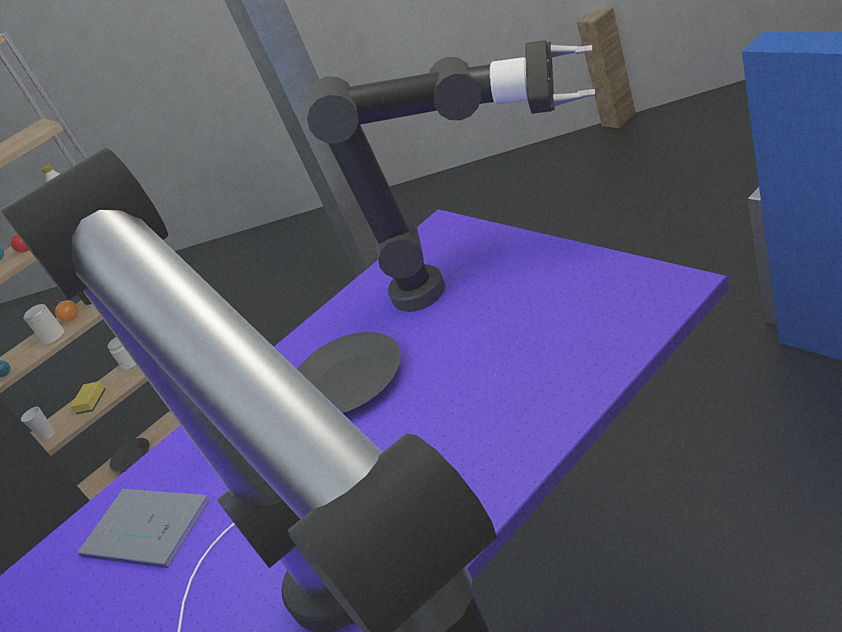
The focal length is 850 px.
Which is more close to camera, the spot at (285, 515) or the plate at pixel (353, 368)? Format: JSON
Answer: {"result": "spot at (285, 515)"}
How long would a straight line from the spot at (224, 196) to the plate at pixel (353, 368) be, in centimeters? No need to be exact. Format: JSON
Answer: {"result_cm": 274}
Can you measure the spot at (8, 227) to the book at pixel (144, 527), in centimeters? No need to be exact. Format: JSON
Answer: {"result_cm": 334}
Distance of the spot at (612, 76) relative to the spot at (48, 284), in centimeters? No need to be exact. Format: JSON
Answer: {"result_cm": 300}
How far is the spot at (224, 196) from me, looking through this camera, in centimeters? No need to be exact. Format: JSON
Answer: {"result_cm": 406}
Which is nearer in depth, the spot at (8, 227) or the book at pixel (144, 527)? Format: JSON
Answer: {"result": "book at pixel (144, 527)"}
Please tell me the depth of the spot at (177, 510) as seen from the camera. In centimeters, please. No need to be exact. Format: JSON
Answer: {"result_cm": 138}
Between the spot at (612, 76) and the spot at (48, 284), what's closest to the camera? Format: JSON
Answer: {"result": "spot at (612, 76)"}
